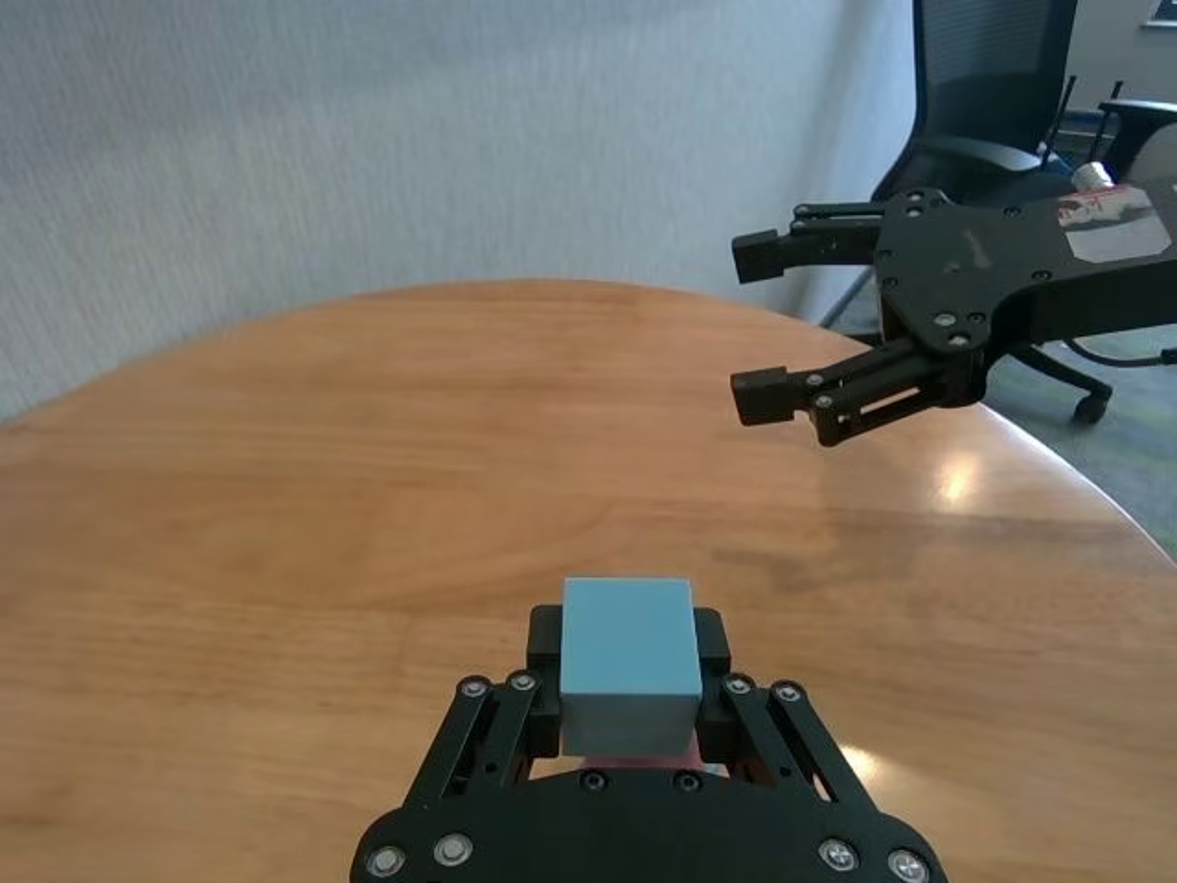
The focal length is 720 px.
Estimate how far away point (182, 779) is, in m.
0.23
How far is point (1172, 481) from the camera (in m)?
1.56
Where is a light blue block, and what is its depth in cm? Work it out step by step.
Location: (631, 685)
Opposite edges: (630, 578), (630, 756)
Size in the image = 756 − 578 = 178 px
Physical size ≈ 3.9 cm
Depth = focal length × physical size / size in the image = 720 × 3.9 / 178 = 15.8 cm
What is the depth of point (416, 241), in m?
0.61
